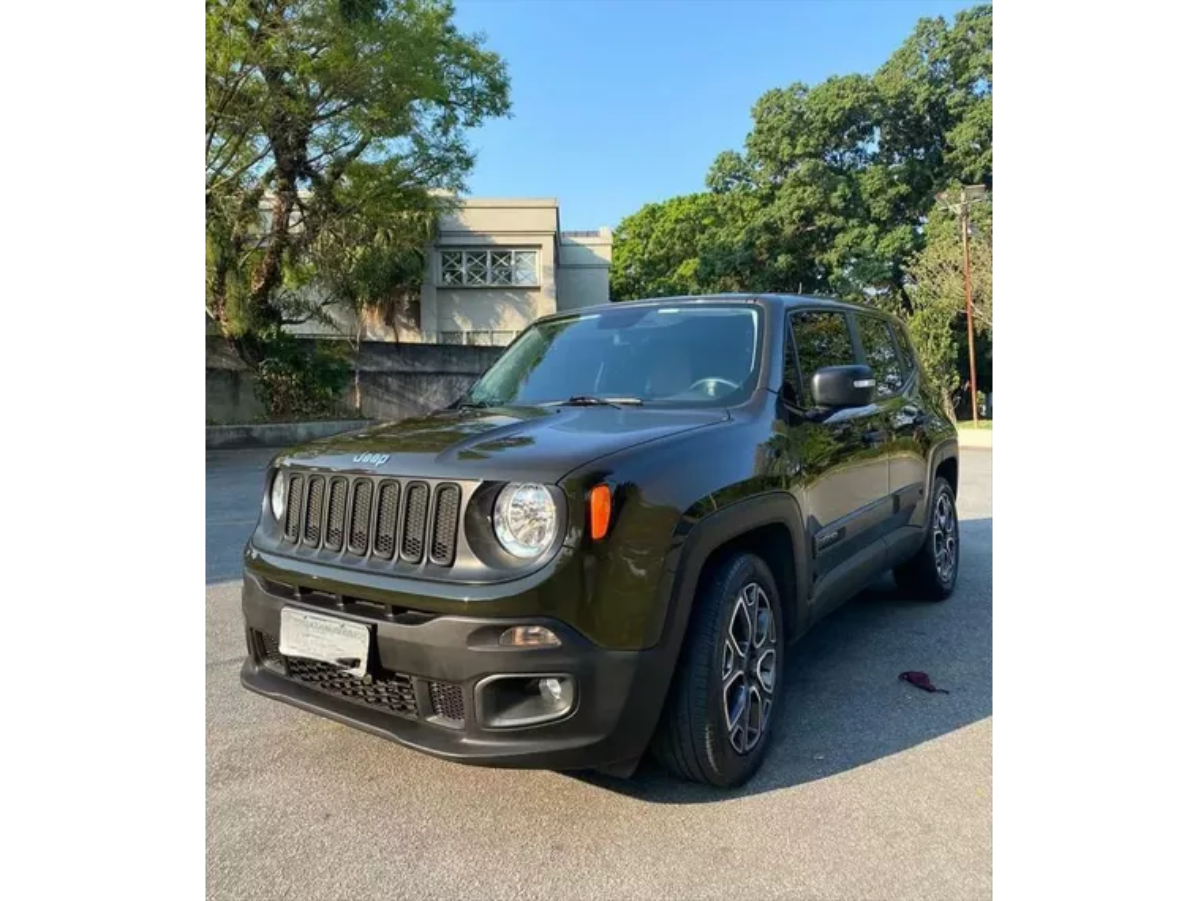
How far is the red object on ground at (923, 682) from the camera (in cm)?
357.1
